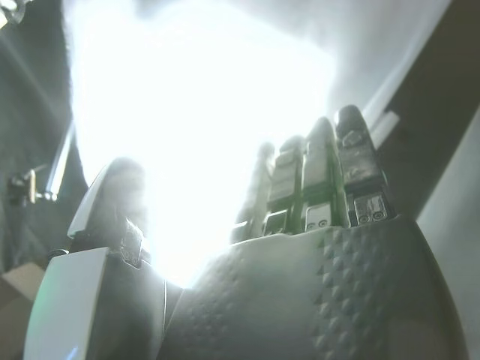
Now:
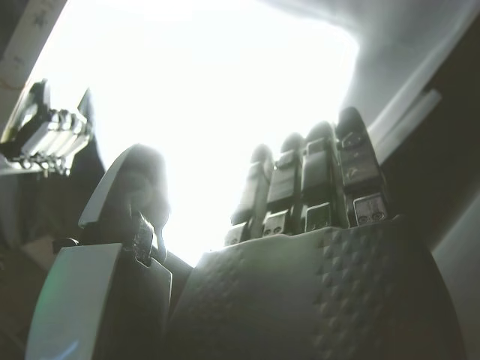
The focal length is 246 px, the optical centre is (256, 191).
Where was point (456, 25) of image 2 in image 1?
[407, 55]
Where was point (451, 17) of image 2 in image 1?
[403, 48]
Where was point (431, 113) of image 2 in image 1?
[392, 132]
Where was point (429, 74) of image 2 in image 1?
[387, 97]
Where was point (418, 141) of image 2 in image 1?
[383, 157]
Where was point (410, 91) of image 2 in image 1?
[372, 112]
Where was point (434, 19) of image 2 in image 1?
[388, 50]
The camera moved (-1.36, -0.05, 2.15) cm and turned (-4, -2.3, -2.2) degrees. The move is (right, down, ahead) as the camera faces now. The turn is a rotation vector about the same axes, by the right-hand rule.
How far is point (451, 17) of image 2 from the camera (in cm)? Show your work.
In image 1: (403, 48)
Lens distortion: too large to triangulate
Depth ≈ 27.3 cm
